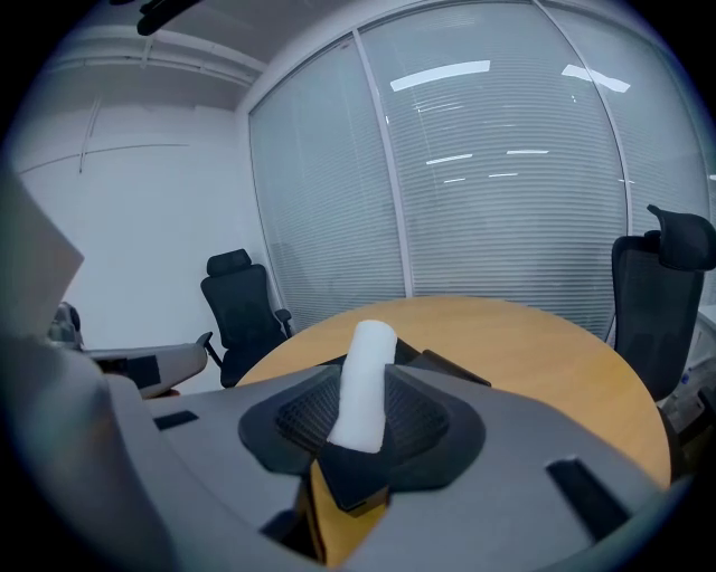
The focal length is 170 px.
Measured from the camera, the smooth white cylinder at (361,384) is 10.2 cm away.
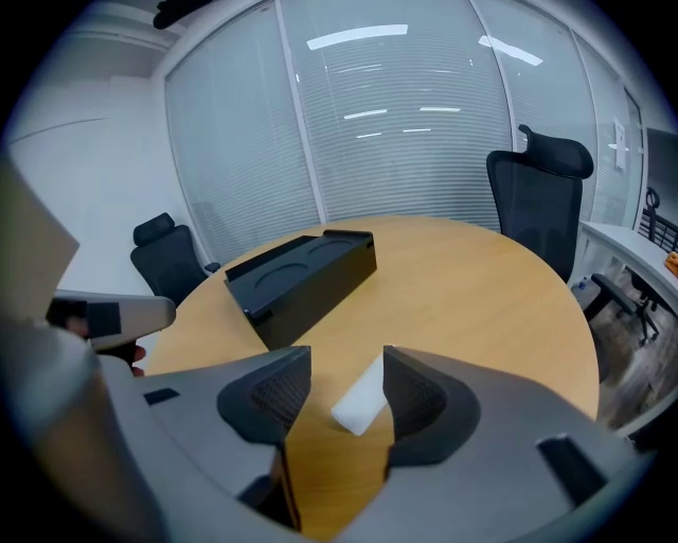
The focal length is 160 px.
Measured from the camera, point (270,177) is 74.7 cm away.
